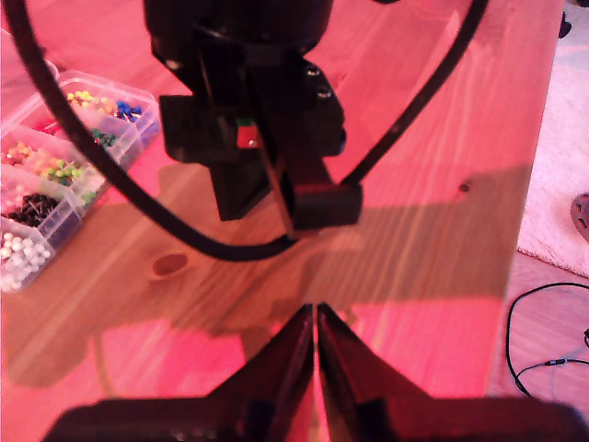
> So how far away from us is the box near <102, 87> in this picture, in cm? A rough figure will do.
25 centimeters.
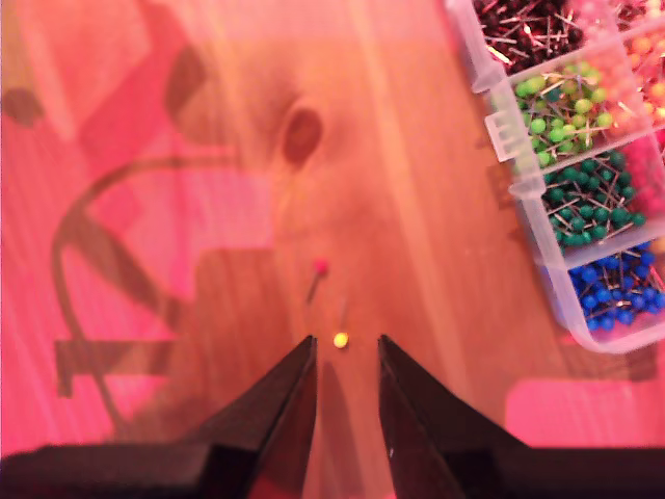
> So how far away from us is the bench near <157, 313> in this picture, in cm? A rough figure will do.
14 centimeters.
